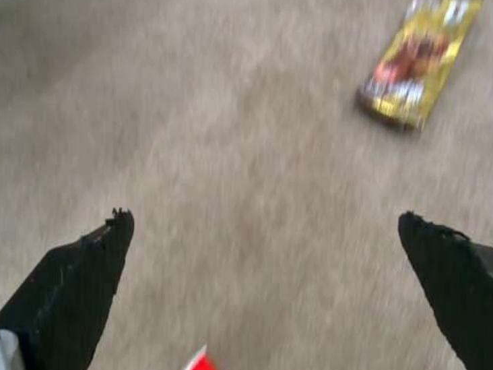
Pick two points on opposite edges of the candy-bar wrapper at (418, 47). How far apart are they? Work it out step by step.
Physical size ≈ 7.3 cm
Opposite edges: (395, 35), (453, 65)
Size in pixels = √((453 - 395)² + (65 - 35)²) = 65 px
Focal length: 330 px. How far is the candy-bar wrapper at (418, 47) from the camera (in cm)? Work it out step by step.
Distance from the camera = focal length × physical size / size in pixels = 330 × 7.3 / 65 = 37.1 cm
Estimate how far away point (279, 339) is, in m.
0.270
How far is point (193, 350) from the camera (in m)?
0.268
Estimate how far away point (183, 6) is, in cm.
46.4
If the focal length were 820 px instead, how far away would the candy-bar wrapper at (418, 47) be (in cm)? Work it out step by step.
Distance from the camera = focal length × physical size / size in pixels = 820 × 7.3 / 65 = 92.1 cm
